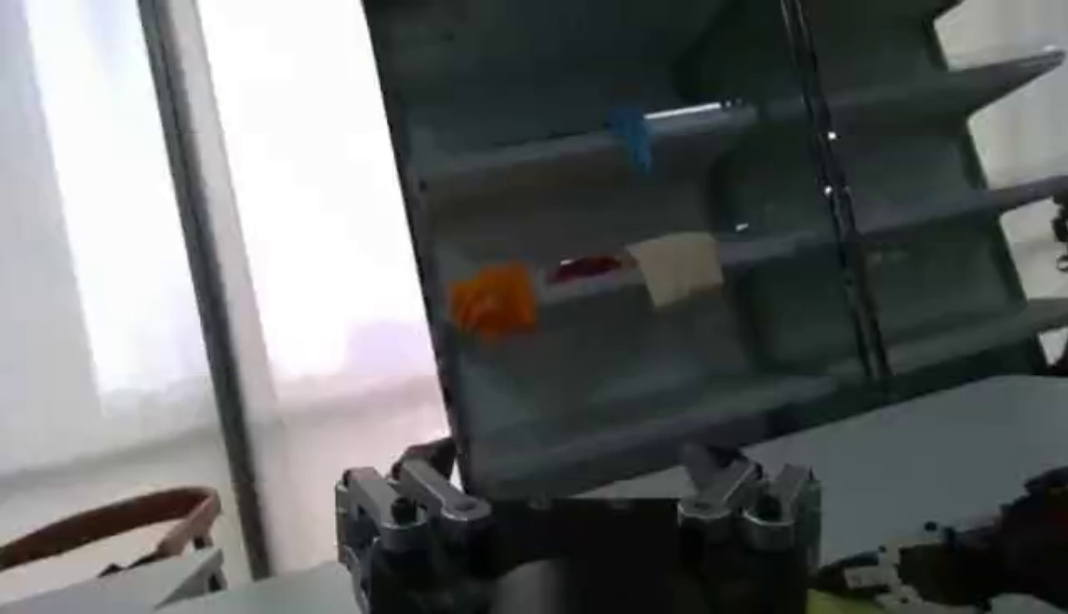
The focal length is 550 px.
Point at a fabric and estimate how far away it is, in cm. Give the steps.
Pixel: (676, 259)
Edge pixels: (668, 236), (690, 295)
Span in pixels = sqrt((690 - 668)^2 + (295 - 236)^2) = 63 px
Actual span ≈ 14.9 cm
Distance from the camera = focal length * actual span / span in pixels = 550 * 14.9 / 63 = 130.1 cm
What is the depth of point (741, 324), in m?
1.684
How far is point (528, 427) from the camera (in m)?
1.481
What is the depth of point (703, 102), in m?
1.638
